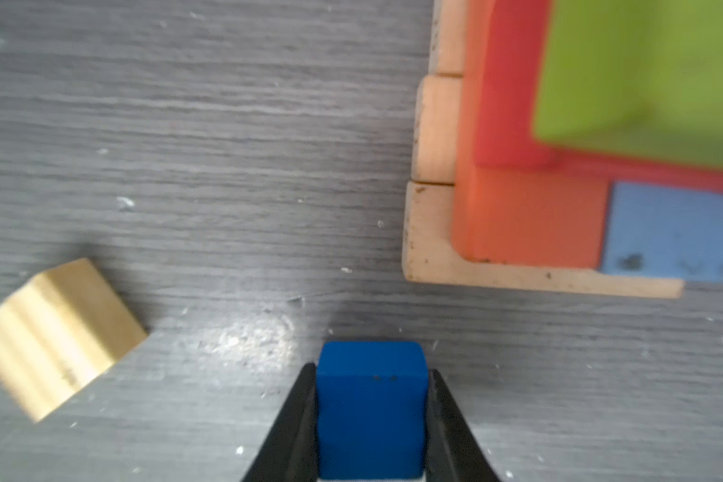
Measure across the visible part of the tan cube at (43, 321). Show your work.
Physical span ~ 3.0 cm
Opposite edges: (18, 289), (91, 381)
Apparent span = sqrt((91 - 18)**2 + (381 - 289)**2) = 117 px
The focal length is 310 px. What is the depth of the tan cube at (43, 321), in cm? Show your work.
Depth = focal length * physical span / apparent span = 310 * 3.0 / 117 = 7.9 cm
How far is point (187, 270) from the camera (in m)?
0.096
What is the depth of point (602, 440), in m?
0.103
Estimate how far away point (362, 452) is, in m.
0.081
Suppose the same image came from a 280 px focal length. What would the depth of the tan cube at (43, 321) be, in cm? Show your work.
Depth = focal length * physical span / apparent span = 280 * 3.0 / 117 = 7.2 cm
